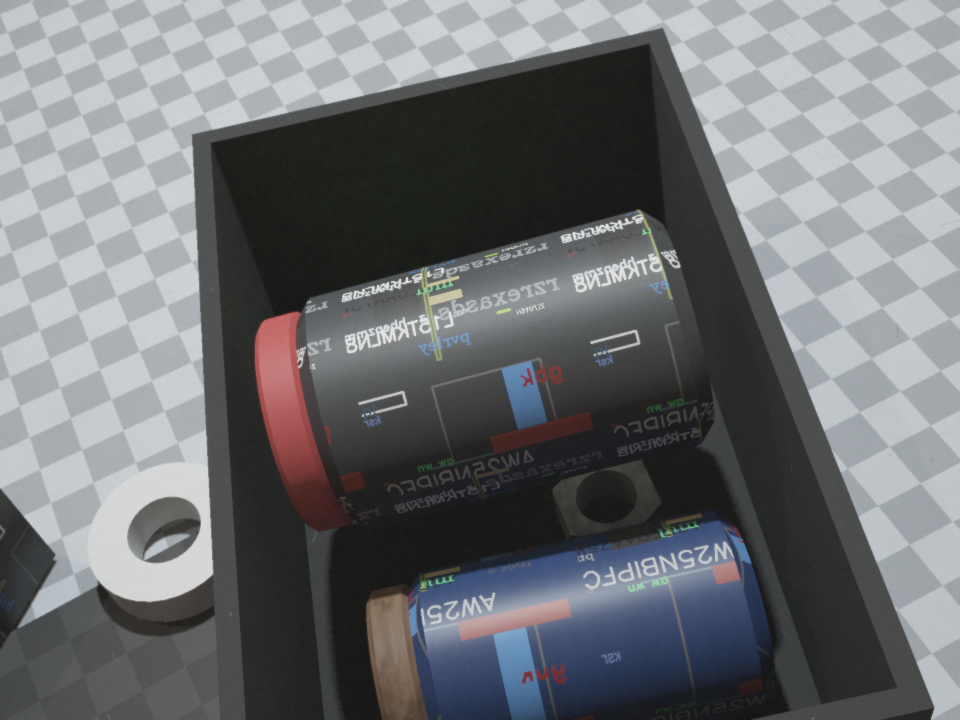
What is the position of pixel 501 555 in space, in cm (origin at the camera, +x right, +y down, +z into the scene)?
(0.8, 7.0, 47.7)

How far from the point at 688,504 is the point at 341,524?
15.5cm

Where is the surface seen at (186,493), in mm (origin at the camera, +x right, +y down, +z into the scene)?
(-125, 57, 566)

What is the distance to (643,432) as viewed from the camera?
0.443 metres

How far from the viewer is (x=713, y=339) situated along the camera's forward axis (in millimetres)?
547

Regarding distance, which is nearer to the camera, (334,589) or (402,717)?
(402,717)

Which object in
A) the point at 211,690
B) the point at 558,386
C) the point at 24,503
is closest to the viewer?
the point at 558,386

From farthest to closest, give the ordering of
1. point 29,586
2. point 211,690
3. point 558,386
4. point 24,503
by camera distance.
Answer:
1. point 24,503
2. point 29,586
3. point 211,690
4. point 558,386

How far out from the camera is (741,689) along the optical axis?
1.464 ft

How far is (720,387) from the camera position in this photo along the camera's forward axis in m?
0.557

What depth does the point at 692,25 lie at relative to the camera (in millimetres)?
729

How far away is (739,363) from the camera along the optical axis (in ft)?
1.641

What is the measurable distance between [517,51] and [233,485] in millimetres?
376

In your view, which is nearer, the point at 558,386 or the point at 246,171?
the point at 558,386

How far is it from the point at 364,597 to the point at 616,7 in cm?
38.1

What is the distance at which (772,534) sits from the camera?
51.1 cm

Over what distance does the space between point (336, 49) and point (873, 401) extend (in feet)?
1.220

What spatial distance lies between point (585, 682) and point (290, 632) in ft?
0.373

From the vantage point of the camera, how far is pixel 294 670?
47.7cm

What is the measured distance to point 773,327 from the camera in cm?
44.8

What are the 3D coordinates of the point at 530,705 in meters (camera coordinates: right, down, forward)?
(0.017, 0.115, 0.442)

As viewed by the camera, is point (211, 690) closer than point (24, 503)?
Yes

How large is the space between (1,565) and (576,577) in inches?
9.74
